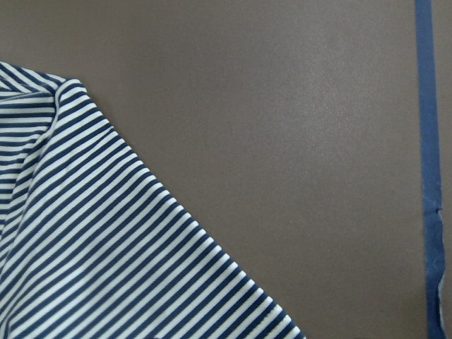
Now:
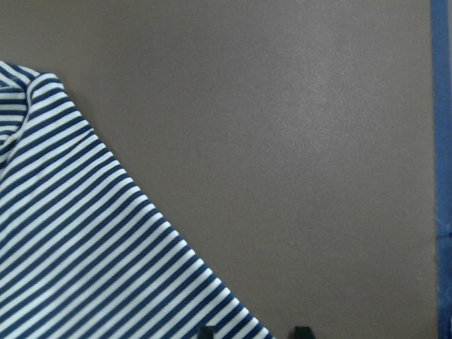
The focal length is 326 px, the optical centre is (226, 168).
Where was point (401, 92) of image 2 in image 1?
[389, 84]
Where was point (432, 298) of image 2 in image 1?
[420, 267]
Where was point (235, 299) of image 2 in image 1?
[242, 272]
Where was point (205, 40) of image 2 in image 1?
[210, 44]
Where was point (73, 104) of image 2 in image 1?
[95, 105]
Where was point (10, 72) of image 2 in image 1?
[39, 79]
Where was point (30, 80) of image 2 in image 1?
[58, 86]
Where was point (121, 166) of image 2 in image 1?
[138, 158]
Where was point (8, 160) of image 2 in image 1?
[40, 156]
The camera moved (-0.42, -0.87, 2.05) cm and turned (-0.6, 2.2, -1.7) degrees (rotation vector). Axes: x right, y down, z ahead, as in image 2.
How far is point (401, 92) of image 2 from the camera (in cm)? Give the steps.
In image 1: (389, 84)
Lens distortion: small
Without the rotation = (389, 84) rotated by (0.6, -2.2, 1.7) degrees = (376, 87)
Shift in x = 376 - 401 = -25 px
Pixels from centre = 376 - 226 = 150 px
Depth = (focal length * move right - pixels from centre * move ahead) / shift = (326 * (-0.42) - 150 * 2.05) / (-25) = (-136.92 - 307.5) / (-25) = -444.42 / (-25) = 17.8 cm
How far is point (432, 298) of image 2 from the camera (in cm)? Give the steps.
In image 1: (420, 267)
Lens distortion: small
Without the rotation = (420, 267) rotated by (0.6, -2.2, 1.7) degrees = (400, 267)
Shift in x = 400 - 432 = -32 px
Pixels from centre = 400 - 226 = 174 px
Depth = (focal length * move right - pixels from centre * move ahead) / shift = (326 * (-0.42) - 174 * 2.05) / (-32) = (-136.92 - 356.7) / (-32) = -493.62 / (-32) = 15.4 cm
